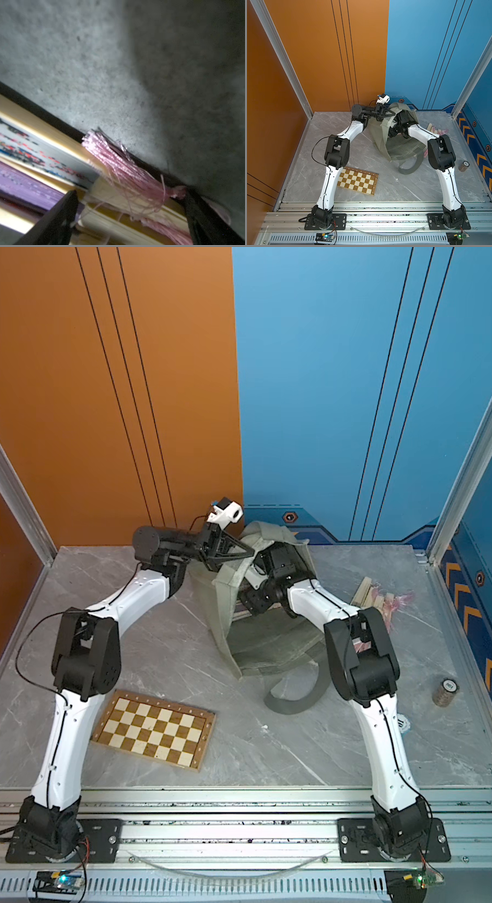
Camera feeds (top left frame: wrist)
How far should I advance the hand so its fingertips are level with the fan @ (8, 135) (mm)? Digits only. 6
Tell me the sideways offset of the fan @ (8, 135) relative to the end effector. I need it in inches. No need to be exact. left by 3
